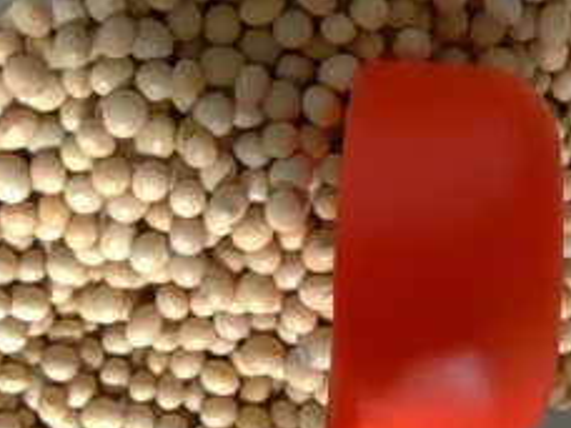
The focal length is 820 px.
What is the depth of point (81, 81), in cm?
12.8
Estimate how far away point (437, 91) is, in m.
0.12
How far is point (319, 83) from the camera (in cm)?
13.4
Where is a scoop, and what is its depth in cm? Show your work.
Location: (449, 206)
Edge pixels: (336, 287), (559, 301)
Size in pixels = sqrt((559 - 336)**2 + (301 - 287)**2) = 223 px
Real size ~ 3.1 cm
Distance = focal length * real size / size in pixels = 820 * 3.1 / 223 = 11.4 cm
